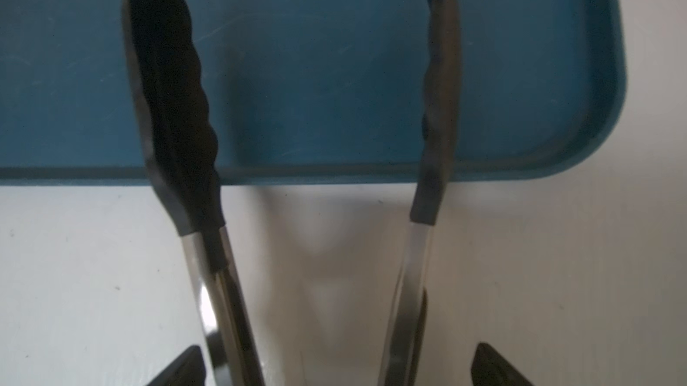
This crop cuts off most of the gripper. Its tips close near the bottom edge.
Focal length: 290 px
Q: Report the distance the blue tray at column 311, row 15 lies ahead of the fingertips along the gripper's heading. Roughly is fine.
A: About 9 cm.
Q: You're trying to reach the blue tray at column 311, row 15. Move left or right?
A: Left, that's it.
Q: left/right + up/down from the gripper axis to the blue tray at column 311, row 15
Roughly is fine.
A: Shift 1 cm left and 10 cm up.
